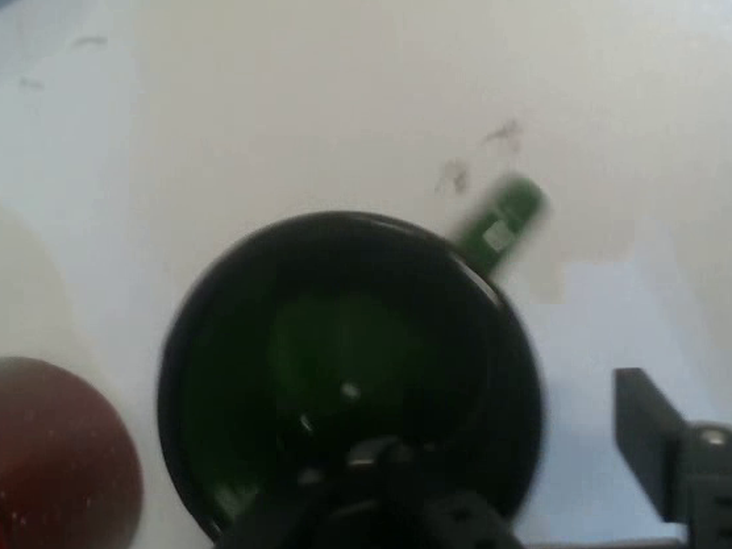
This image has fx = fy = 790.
[request] Estimate the distance from the camera to the surface at column 125, row 346.
[reply] That's 275 millimetres.
[request] Estimate the distance from the camera to the red mug at column 34, row 474.
[reply] That's 218 millimetres.
[request] Estimate the distance from the camera to the surface at column 473, row 186.
[reply] That's 256 millimetres.
[request] Estimate the distance from the camera to the surface at column 55, row 121.
[reply] That's 271 millimetres.
[request] Estimate the distance from the camera to the surface at column 62, row 80.
[reply] That's 270 millimetres.
[request] Estimate the distance from the camera to the surface at column 78, row 418.
[reply] That's 255 millimetres.
[request] What is the distance between the camera and the surface at column 575, row 327?
[reply] Looks like 255 millimetres.
